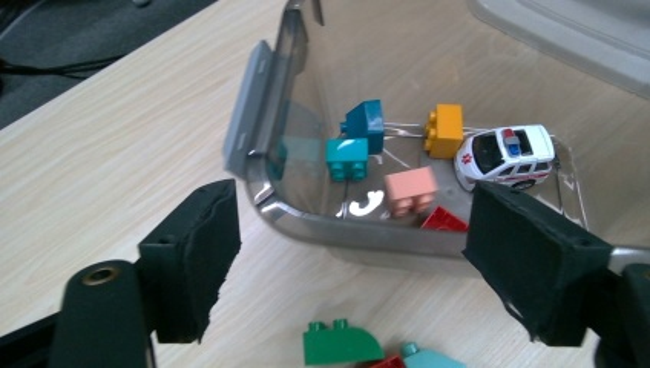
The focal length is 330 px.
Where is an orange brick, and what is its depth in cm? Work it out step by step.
Location: (446, 129)
Edges: (442, 158), (446, 105)
Size in pixels = sqrt((446 - 442)**2 + (158 - 105)**2) = 53 px
Physical size ~ 4.3 cm
Depth = focal length * physical size / size in pixels = 330 * 4.3 / 53 = 26.8 cm
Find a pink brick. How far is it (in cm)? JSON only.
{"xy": [410, 190], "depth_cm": 22.9}
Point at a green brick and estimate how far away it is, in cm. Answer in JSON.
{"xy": [342, 345], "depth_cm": 20.1}
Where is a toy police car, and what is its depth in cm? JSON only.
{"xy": [508, 154], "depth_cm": 23.1}
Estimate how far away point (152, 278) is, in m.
0.07
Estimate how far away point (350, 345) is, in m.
0.20
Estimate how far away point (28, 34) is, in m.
1.40
